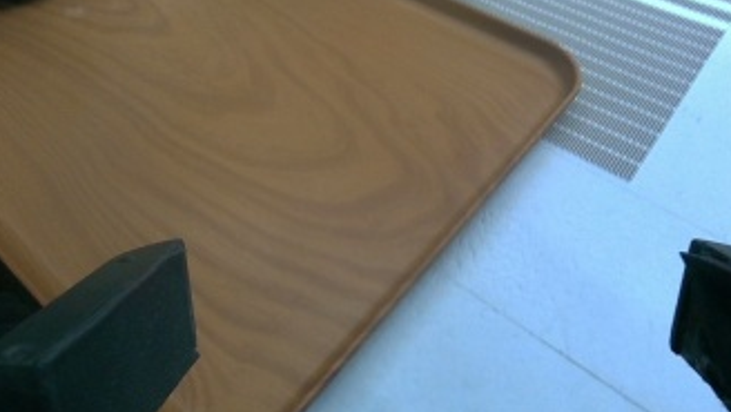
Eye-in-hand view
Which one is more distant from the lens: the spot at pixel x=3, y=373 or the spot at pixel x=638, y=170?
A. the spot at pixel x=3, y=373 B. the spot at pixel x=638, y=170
B
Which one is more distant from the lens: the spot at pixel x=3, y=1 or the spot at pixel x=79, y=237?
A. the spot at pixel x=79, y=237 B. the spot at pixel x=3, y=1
B
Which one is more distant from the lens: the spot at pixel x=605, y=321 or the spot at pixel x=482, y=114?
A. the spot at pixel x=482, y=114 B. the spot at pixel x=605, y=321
A
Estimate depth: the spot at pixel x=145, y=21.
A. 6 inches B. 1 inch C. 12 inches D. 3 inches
C
